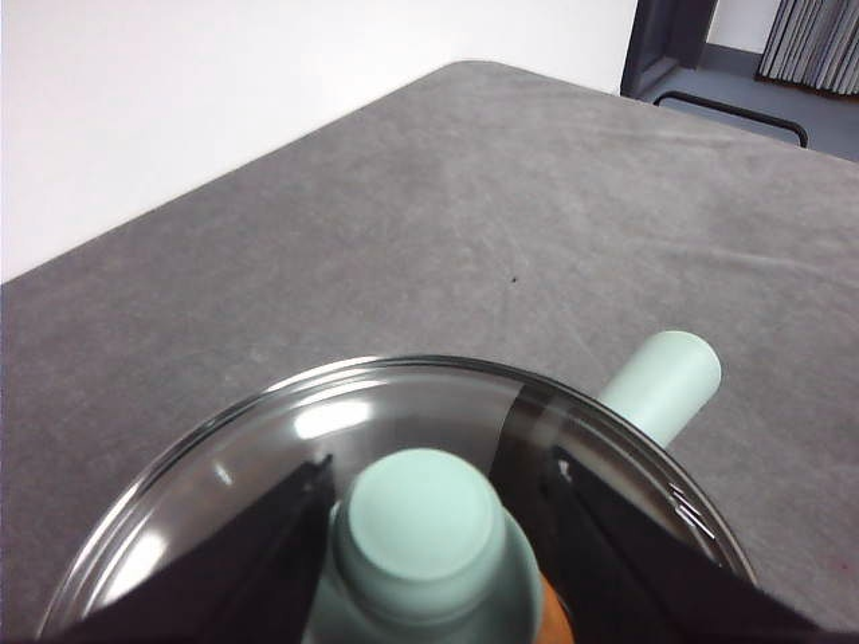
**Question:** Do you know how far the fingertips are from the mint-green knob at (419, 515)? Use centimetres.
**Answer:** Around 1.5 cm.

